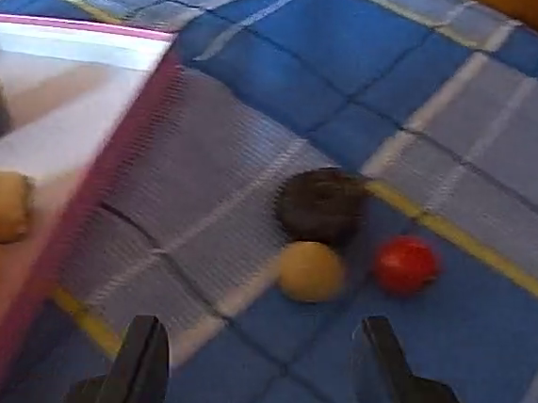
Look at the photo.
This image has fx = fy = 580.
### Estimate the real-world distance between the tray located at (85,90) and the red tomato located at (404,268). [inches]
Approximately 8.6 in.

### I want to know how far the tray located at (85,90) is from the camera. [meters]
Roughly 0.346 m from the viewpoint.

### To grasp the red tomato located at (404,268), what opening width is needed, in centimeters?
2.7 cm

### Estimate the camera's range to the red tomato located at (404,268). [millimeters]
Its depth is about 248 mm.

